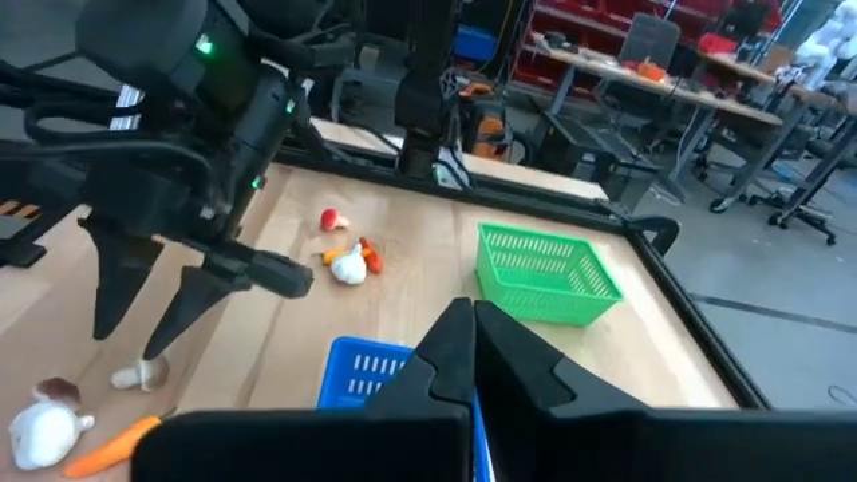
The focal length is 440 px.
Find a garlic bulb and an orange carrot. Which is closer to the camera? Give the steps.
Garlic bulb: at (350, 265), depth ≈ 44.9 cm
Orange carrot: at (114, 453), depth ≈ 27.1 cm
Compare the depths: 27.1 < 44.9
Closer to the camera: orange carrot
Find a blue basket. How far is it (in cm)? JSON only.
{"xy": [364, 362], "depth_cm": 33.7}
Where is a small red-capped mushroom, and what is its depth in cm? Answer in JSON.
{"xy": [335, 221], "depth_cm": 51.4}
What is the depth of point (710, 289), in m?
2.334
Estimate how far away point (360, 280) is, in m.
0.457
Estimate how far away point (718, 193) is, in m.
3.624
